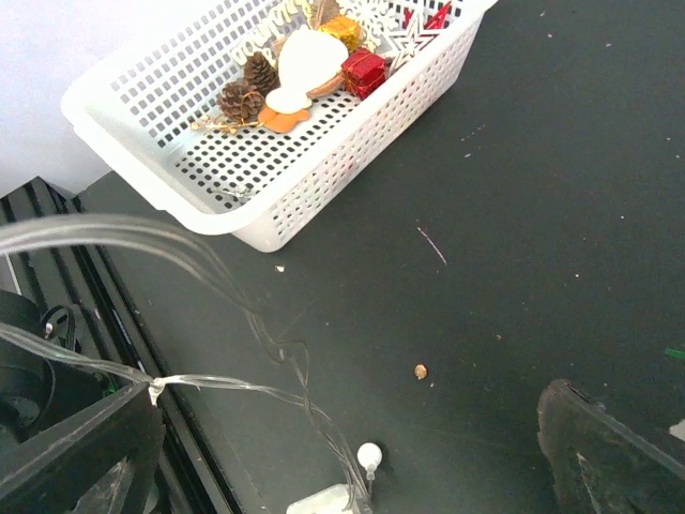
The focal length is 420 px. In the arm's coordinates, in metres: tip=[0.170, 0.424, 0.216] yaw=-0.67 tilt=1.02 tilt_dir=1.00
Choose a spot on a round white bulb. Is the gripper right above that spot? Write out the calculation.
Round white bulb: pixel (369, 455)
Spot straight below the gripper: (401, 477)
Error right in the image ≈ -0.020 m
Error up in the image ≈ 0.014 m
Image right, in the arm's axes = (cos(yaw), sin(yaw)) = (cos(-0.67), sin(-0.67)) = (0.784, -0.621)
Image up, in the arm's axes = (-sin(yaw), cos(yaw)) = (0.621, 0.784)
Move = error right * image right + error up * image up = -0.020 * (0.784, -0.621) + 0.014 * (0.621, 0.784) = (-0.007, 0.023) m
Goal = tip + move = (0.170, 0.424) + (-0.007, 0.023) = (0.163, 0.447) m
Distance to move = sqrt((-0.007)^2 + 0.023^2) = 0.024 m
Lined up (within 0.02 m)? 0.024 >= 0.02, so no
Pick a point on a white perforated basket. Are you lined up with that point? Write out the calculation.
White perforated basket: pixel (134, 106)
Spot straight below the gripper: (401, 477)
Error right in the image ≈ -0.239 m
Error up in the image ≈ 0.325 m
Image right, in the arm's axes = (cos(yaw), sin(yaw)) = (cos(-0.67), sin(-0.67)) = (0.784, -0.621)
Image up, in the arm's axes = (-sin(yaw), cos(yaw)) = (0.621, 0.784)
Move = error right * image right + error up * image up = -0.239 * (0.784, -0.621) + 0.325 * (0.621, 0.784) = (0.014, 0.403) m
Goal = tip + move = (0.170, 0.424) + (0.014, 0.403) = (0.184, 0.827) m
Distance to move = sqrt(0.014^2 + 0.403^2) = 0.403 m
Lined up (within 0.02 m)? 0.403 >= 0.02, so no
